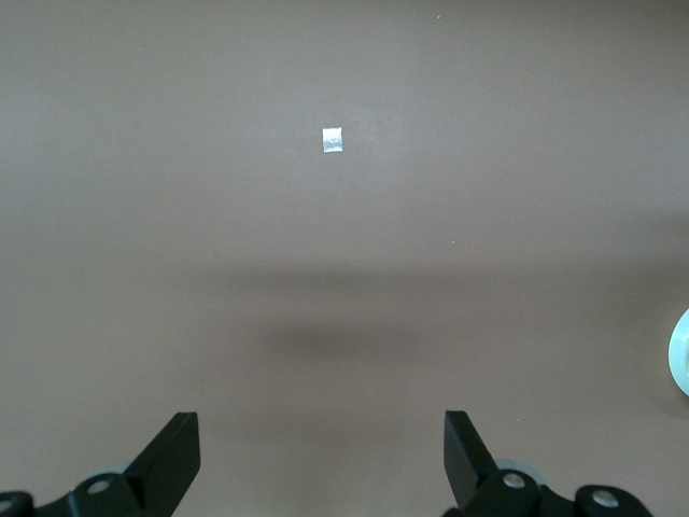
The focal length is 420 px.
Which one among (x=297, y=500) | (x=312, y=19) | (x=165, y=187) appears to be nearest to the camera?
(x=312, y=19)

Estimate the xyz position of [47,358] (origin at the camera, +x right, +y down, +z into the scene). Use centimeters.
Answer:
(-42.2, 13.4, 58.2)

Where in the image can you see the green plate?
[679, 353]

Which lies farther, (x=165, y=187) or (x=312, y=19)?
(x=165, y=187)

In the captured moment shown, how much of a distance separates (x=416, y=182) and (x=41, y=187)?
1.610ft

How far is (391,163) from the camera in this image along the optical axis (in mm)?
539

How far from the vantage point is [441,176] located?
1.778ft

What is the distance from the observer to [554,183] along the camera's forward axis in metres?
0.544

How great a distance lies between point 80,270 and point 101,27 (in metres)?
0.311

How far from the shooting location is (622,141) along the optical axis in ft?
1.756

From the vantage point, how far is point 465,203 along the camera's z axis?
0.548m

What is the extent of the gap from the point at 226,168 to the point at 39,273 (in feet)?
0.970

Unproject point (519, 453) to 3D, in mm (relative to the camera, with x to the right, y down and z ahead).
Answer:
(253, 281, 611)

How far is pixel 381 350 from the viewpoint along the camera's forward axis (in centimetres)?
58.2

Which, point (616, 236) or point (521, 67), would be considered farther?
point (616, 236)

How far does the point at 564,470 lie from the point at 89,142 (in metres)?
0.807

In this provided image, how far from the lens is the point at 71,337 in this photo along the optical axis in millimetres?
577

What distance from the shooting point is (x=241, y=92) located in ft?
1.718
